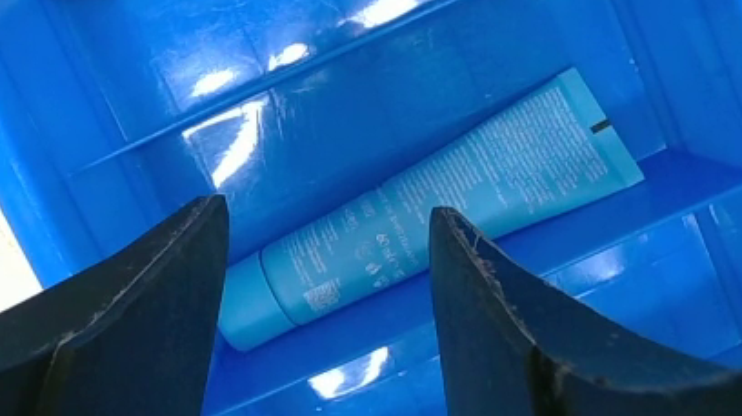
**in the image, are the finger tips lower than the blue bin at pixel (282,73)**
yes

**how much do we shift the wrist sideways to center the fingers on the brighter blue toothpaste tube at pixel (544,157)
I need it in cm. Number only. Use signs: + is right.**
+7.0

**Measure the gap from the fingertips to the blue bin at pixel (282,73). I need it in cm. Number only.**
11.2

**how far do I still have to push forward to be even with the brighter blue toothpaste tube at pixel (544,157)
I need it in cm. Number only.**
6.7

